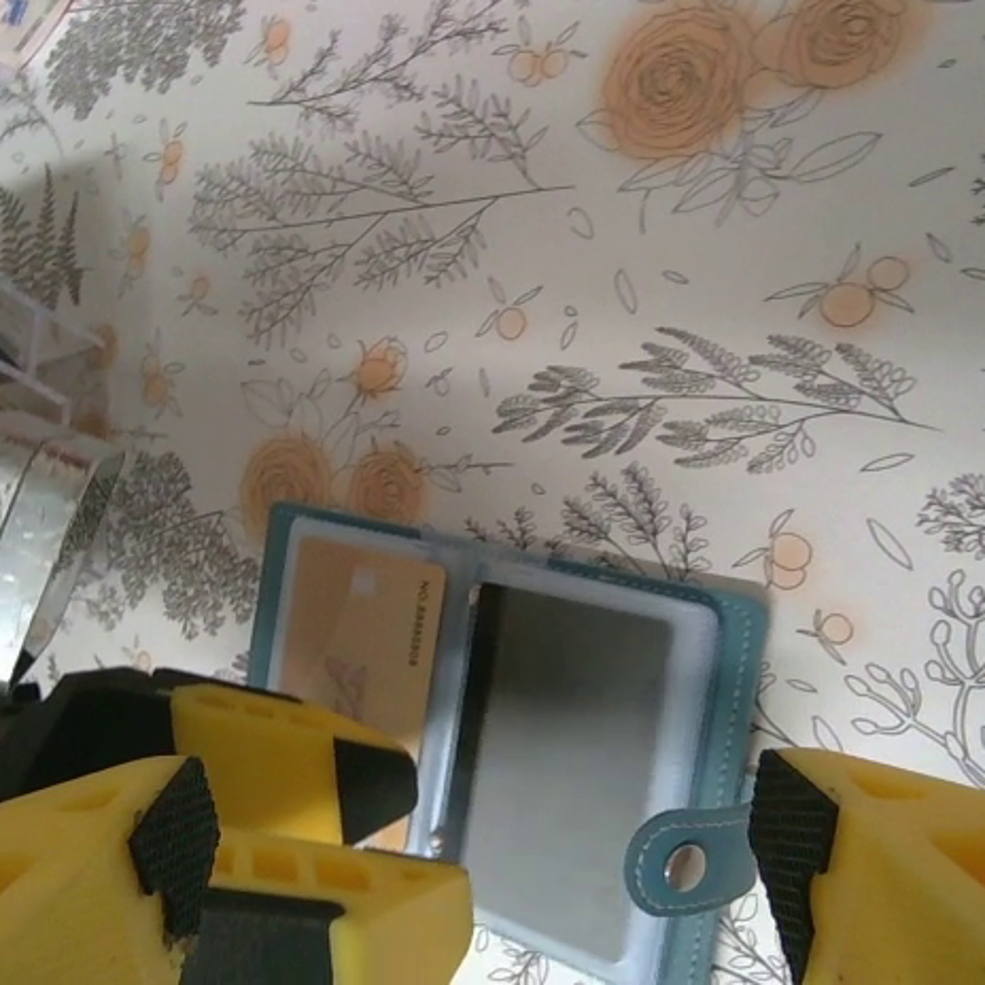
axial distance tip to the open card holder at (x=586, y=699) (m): 0.096
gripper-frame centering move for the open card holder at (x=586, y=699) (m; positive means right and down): 0.028, 0.068
